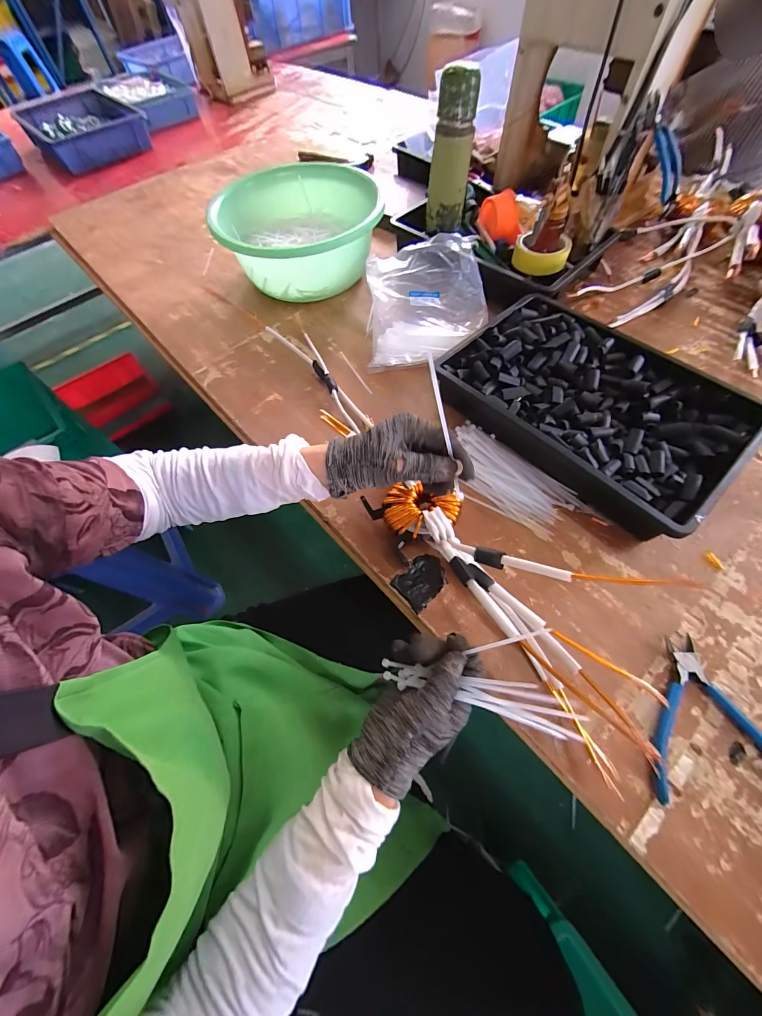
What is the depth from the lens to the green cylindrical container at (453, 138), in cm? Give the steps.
Edges: (463, 61), (442, 232)
Actual size parallel to the image plane ≈ 28.9 cm
Apparent size = √((463 − 442)² + (232 − 61)²) = 172 px
Focal length ≈ 340 px
Distance from the camera = focal length × actual size / apparent size = 340 × 28.9 / 172 = 57.1 cm
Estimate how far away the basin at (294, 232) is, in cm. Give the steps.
Edges: (205, 215), (383, 215)
Actual size parallel to the image plane ≈ 34.7 cm
Apparent size = 383 − 205 = 178 px
Distance from the camera = focal length × actual size / apparent size = 340 × 34.7 / 178 = 66.3 cm
